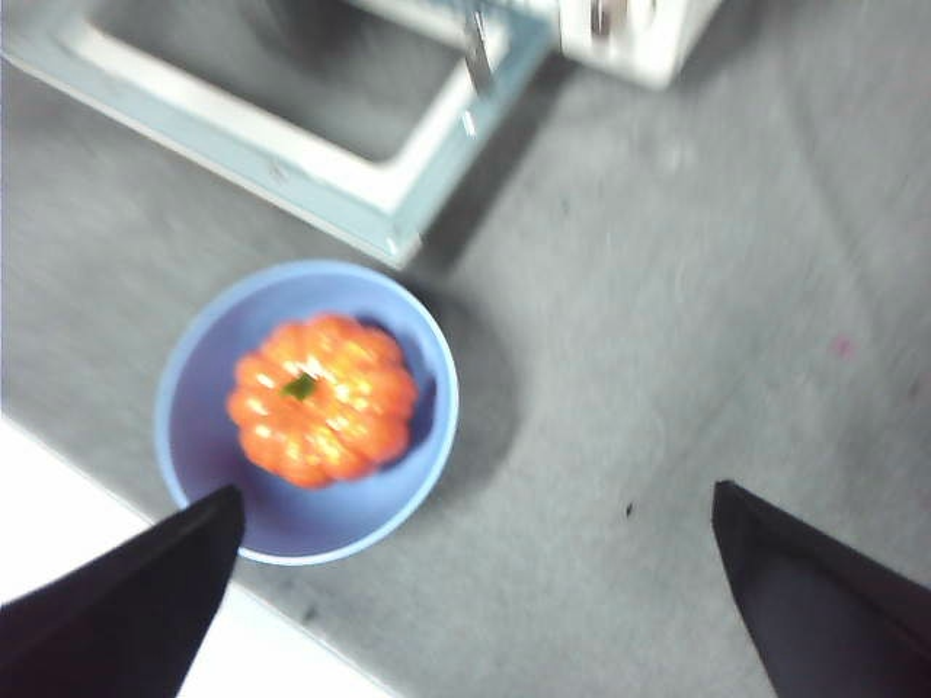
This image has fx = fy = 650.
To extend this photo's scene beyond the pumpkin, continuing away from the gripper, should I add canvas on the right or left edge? left
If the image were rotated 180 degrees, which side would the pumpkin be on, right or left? right
